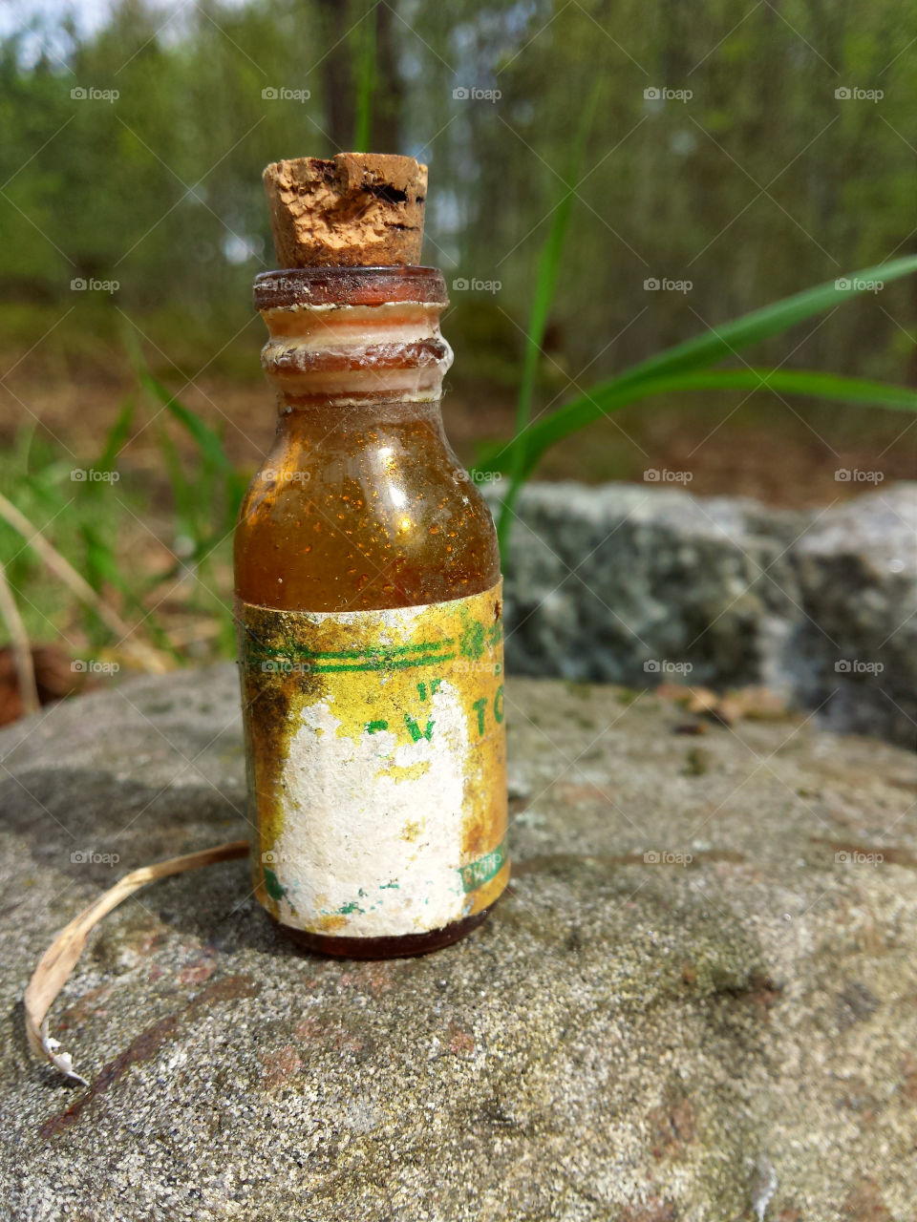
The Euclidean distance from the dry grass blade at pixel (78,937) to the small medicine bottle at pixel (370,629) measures 4 centimetres.
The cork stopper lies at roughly 11 centimetres from the camera.
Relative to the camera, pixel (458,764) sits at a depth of 11 centimetres.
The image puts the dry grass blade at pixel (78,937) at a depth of 11 centimetres.
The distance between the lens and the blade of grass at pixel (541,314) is 15 centimetres.
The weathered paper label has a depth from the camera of 11 centimetres.
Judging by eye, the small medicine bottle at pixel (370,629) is 11 centimetres from the camera.
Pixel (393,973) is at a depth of 11 centimetres.
